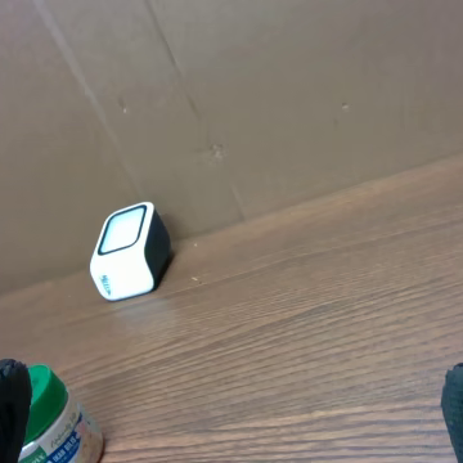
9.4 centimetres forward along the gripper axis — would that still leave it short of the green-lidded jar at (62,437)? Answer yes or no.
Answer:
Yes
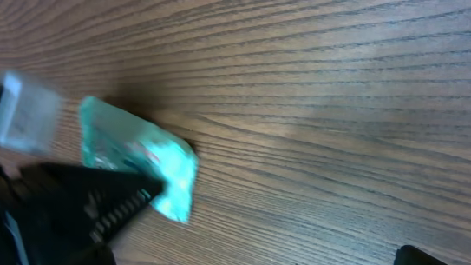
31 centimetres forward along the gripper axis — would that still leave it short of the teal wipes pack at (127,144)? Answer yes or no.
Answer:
No
